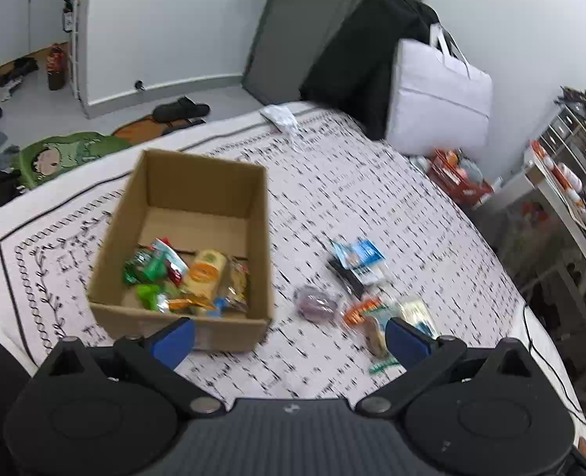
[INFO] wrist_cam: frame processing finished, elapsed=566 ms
<question>Can you tell me which is farther away, point (142, 179) or point (153, 132)?</question>
<answer>point (153, 132)</answer>
<question>Depth to point (464, 42), please. (in inches)</question>
<answer>27.6</answer>
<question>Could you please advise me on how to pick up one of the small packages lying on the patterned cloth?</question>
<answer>Grip it gently by its sides and lift slowly, so the packaging isn't crushed or torn.</answer>
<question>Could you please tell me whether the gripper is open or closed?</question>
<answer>The gripper is open, with a wide gap between its two fingers.</answer>
<question>Does the brown cardboard box at (185, 238) appear closer to the camera than point (365, 47) in this picture? Reply YES or NO.</question>
<answer>YES.</answer>
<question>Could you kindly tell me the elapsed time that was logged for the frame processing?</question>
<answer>566 ms</answer>
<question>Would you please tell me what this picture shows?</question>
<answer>A black gripper with blue pads reaches over a table covered in a black-and-white patterned cloth, with a cardboard box holding colorful items, several small packages lying loose, and a white bag at the far end.</answer>
<question>For my depth test, please say which of point (368, 126) and point (405, 248) is the farther object.</question>
<answer>point (368, 126)</answer>
